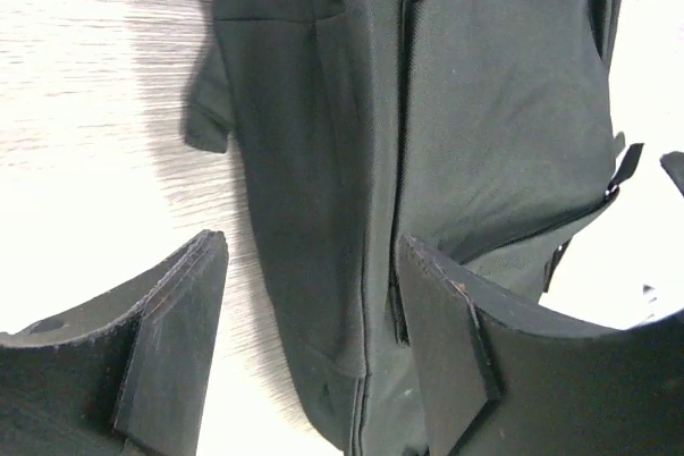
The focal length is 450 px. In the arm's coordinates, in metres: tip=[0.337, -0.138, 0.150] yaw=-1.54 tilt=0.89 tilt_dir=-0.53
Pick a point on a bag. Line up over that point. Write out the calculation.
Bag: at (405, 73)
Where the gripper would land: (188, 188)
Error right in the image: about 0.058 m
Error up in the image: about 0.058 m
Image right, in the arm's axes = (cos(yaw), sin(yaw)) = (cos(-1.54), sin(-1.54)) = (0.031, -1.000)
Image up, in the arm's axes = (-sin(yaw), cos(yaw)) = (1.000, 0.031)
Move = error right * image right + error up * image up = 0.058 * (0.031, -1.000) + 0.058 * (1.000, 0.031) = (0.060, -0.056) m
New position = tip + move = (0.337, -0.138) + (0.060, -0.056) = (0.397, -0.194) m
Distance to move = sqrt(0.060^2 + (-0.056)^2) = 0.082 m
Lined up before the move (within 0.02 m)? 0.082 >= 0.02, so no
